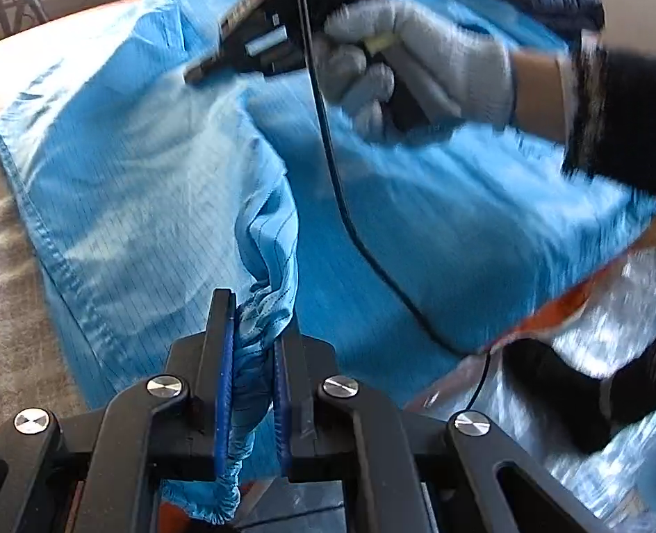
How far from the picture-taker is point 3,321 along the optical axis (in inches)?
9.14

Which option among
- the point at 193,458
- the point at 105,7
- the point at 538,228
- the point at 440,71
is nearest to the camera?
the point at 193,458

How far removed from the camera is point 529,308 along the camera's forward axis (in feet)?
1.03

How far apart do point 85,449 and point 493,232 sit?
11.75 inches

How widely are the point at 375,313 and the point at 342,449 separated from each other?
189 millimetres

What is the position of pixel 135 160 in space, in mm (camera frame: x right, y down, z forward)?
(-150, -82, 304)

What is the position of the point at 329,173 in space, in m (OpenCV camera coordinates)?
(0.001, -0.071, 0.325)

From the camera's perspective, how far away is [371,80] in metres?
0.25

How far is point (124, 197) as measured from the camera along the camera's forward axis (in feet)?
0.94

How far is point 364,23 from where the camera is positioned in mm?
234

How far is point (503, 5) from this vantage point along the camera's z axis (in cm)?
55.5

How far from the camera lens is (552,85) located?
23.1 cm

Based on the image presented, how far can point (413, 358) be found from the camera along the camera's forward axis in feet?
0.89

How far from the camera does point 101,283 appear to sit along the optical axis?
0.25 metres

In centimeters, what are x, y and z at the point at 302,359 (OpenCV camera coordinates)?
(-0.6, 2.3, 10.4)

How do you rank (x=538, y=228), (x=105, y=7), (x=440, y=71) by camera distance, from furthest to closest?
(x=105, y=7) → (x=538, y=228) → (x=440, y=71)

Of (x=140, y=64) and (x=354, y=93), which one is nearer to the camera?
(x=354, y=93)

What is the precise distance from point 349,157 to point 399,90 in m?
0.09

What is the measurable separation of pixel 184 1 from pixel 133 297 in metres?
0.50

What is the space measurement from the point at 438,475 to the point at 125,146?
13.00 inches

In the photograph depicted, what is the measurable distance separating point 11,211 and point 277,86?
0.912ft

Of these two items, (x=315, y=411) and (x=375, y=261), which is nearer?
(x=315, y=411)
